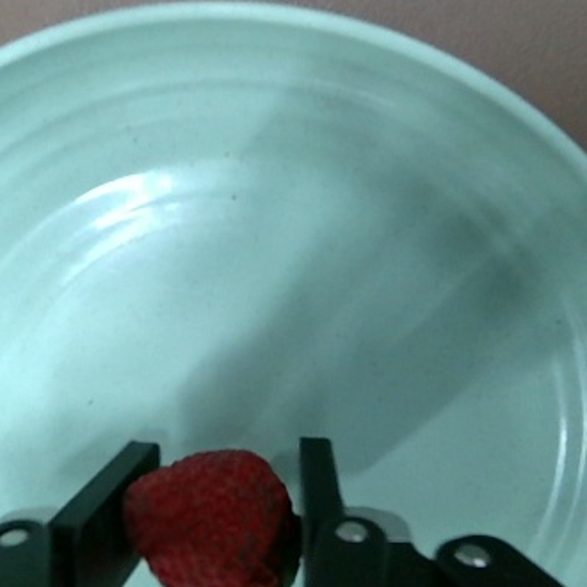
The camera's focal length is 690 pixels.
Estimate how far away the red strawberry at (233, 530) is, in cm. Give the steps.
True size ≈ 2.8 cm
Edge pixels: (148, 564), (290, 508)
Size in pixels = √((290 - 148)² + (564 - 508)²) = 153 px
Depth = focal length · true size / size in pixels = 690 · 2.8 / 153 = 12.6 cm
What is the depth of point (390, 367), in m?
0.155
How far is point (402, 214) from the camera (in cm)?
14.9
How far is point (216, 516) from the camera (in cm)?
12.5
